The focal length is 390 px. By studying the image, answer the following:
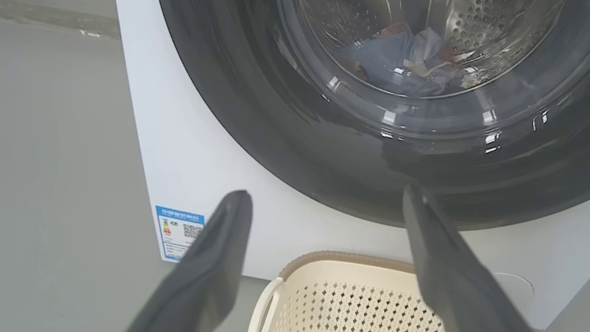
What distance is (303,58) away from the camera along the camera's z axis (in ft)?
1.262

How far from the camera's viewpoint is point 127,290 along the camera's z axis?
2.010 feet

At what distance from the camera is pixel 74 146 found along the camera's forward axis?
0.881 metres

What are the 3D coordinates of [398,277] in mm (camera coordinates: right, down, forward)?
(138, 148, 505)

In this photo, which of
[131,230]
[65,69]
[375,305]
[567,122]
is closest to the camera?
[567,122]

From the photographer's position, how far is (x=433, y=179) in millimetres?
394

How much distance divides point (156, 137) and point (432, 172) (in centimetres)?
32.2

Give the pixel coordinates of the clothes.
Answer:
(407, 61)

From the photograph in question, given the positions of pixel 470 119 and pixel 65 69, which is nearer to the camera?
pixel 470 119

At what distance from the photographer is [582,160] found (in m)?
0.345

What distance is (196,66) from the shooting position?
381 mm

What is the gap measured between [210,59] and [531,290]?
0.515 meters

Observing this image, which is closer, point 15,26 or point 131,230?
point 131,230

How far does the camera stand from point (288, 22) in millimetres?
371

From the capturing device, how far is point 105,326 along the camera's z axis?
56.7 cm

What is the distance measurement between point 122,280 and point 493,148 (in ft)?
1.840

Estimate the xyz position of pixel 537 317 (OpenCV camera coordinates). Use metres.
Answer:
(0.364, 0.229, 0.546)

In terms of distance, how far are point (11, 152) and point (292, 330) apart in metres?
0.693
